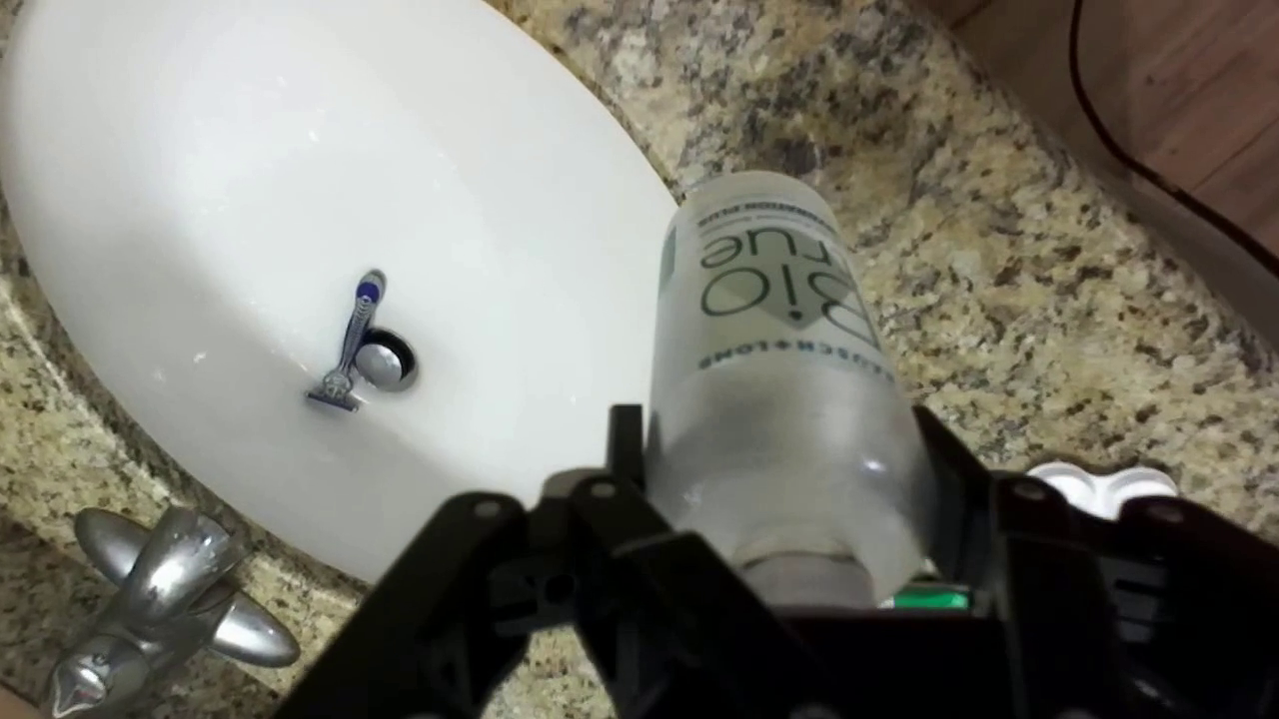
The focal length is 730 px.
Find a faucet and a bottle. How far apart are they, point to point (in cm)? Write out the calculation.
Faucet: pixel (175, 612), depth ≈ 39.5 cm
Bottle: pixel (787, 472), depth ≈ 13.2 cm
Gap across the image ≈ 29.9 cm
Depth gap = 39.5 − 13.2 = 26.3 cm
Straight-line distance = √(gap across the image² + depth gap²) = √(29.9² + 26.3²) = 39.8 cm
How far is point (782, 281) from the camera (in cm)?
16.7
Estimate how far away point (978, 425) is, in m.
0.32
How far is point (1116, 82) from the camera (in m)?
1.02
